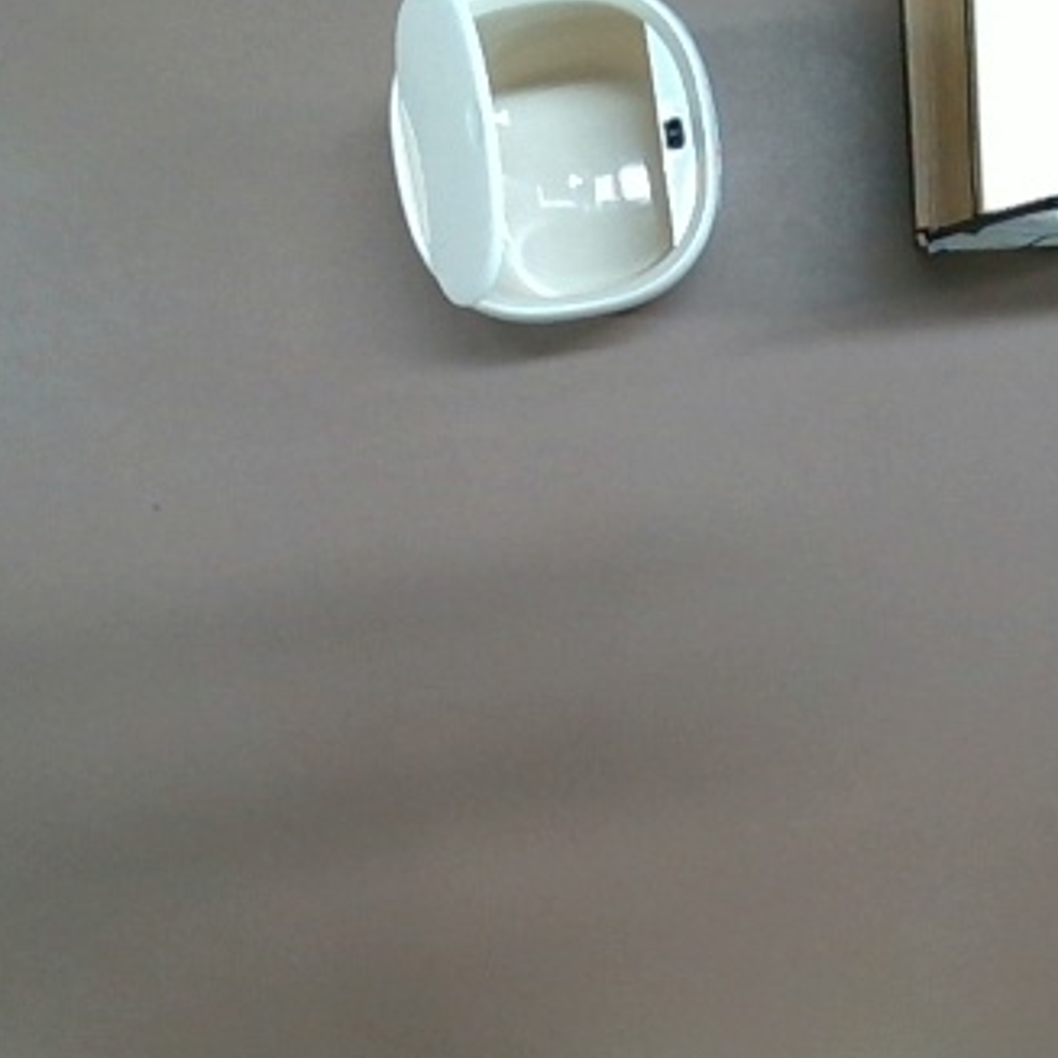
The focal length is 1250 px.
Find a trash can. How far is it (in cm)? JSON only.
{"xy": [571, 156], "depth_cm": 63.1}
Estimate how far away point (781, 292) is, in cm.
65.4
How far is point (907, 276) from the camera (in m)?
0.65
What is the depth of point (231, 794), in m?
0.73
